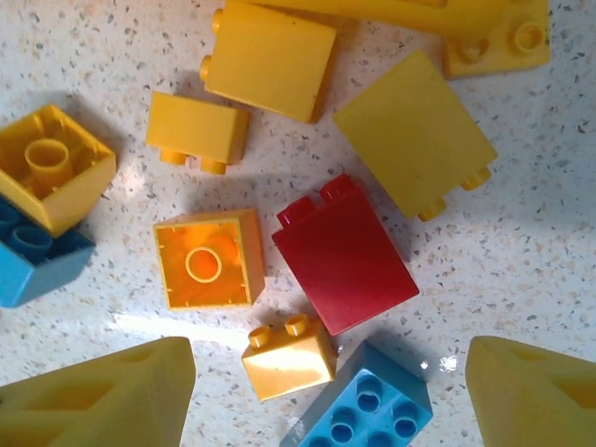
Q: How far should the fingers shift up or down, in the wrist frame, to be in line with the blue brick located at <362, 411>? (Unit: m)
A: down 0.053 m
Q: How far should the fingers shift up or down, in the wrist frame, to be in line with the small red brick located at <345, 254>? (Unit: m)
A: up 0.006 m
Q: How much farther forward along the gripper's pointing direction is the blue brick located at <362, 411> than the fingertips? (Unit: m)
A: around 0.025 m
Q: how much further forward from the jaw tips to the small red brick located at <345, 254>
(Unit: m)
A: around 0.035 m
Q: For alignment with the blue brick located at <362, 411>, would you move the gripper left or right?
A: right
